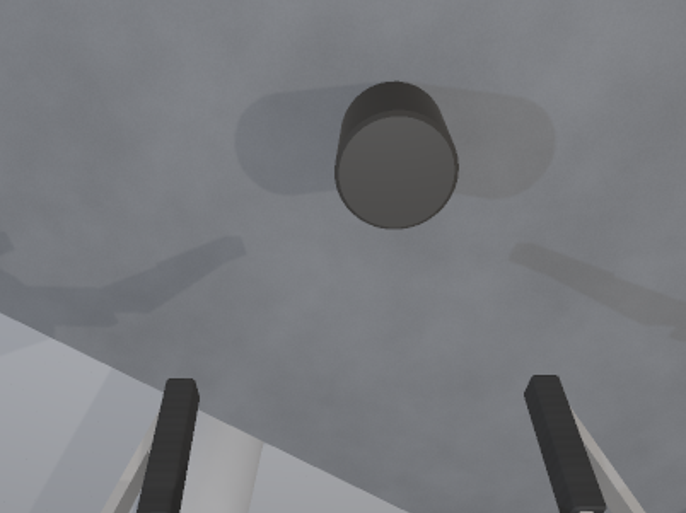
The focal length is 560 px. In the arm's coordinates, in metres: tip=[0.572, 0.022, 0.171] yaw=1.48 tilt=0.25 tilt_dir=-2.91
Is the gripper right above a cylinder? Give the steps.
Cylinder: pixel (395, 157)
Going straight down, the gripper lands at: (366, 212)
Error right in the picture ≈ 0.007 m
Error up in the picture ≈ 0.036 m
Picture right, in the arm's axes = (cos(yaw), sin(yaw)) = (cos(1.48), sin(1.48)) = (0.091, 0.996)
Picture up, in the arm's axes = (-sin(yaw), cos(yaw)) = (-0.996, 0.091)
Move = error right · picture right + error up · picture up = 0.007 · (0.091, 0.996) + 0.036 · (-0.996, 0.091) = (-0.035, 0.010) m
Target = tip + move = (0.572, 0.022) + (-0.035, 0.010) = (0.537, 0.032) m
Distance to move = √((-0.035)² + 0.010²) = 0.036 m
Lined up (within 0.02 m)? 0.036 ≥ 0.02, so no
